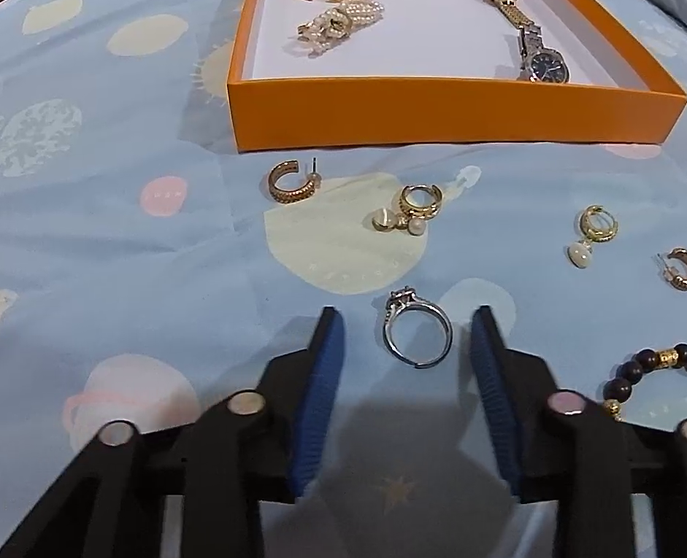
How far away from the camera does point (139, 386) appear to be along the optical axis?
119 millimetres

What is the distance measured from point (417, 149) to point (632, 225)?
0.093 meters

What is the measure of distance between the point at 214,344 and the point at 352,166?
8.2cm

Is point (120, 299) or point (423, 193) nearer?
point (120, 299)

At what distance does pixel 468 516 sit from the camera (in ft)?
0.337

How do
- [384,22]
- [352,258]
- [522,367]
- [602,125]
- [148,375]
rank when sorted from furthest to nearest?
[384,22] → [602,125] → [352,258] → [148,375] → [522,367]

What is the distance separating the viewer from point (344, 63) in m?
0.198

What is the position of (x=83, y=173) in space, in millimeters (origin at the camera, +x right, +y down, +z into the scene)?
(-108, -37, 158)

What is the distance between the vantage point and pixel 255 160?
163mm

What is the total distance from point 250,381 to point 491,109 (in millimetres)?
129

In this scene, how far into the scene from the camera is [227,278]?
0.455ft

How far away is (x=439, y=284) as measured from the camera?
13.9cm

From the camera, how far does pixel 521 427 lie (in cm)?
7.6

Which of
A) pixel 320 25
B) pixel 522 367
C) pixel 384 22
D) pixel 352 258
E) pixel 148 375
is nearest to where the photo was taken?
pixel 522 367

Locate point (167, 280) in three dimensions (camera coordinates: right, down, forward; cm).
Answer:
(-5.7, 0.2, 13.7)

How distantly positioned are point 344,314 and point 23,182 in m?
0.148

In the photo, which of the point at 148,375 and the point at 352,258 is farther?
the point at 352,258

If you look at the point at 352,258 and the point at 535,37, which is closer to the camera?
the point at 352,258

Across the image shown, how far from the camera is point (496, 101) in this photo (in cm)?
15.1

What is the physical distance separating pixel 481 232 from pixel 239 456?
0.110 meters

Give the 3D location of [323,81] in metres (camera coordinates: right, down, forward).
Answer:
(-0.008, -0.065, 0.139)

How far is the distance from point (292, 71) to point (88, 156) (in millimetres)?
102

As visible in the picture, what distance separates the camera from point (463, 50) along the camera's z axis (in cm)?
21.0
